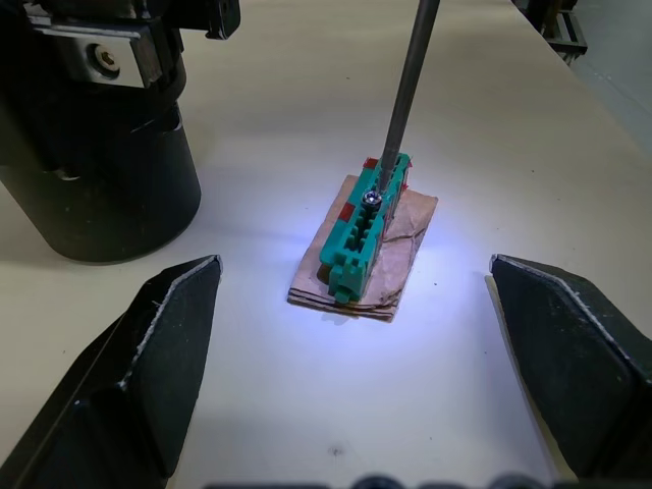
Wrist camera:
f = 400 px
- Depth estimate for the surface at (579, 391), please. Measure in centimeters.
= 6.7
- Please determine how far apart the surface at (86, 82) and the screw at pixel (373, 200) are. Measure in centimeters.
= 6.5
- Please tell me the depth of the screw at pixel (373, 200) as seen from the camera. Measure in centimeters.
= 10.1
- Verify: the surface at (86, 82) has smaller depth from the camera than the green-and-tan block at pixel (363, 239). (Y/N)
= Y.
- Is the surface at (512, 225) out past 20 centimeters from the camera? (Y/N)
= N.
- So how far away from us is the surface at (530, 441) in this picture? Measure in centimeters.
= 8.0
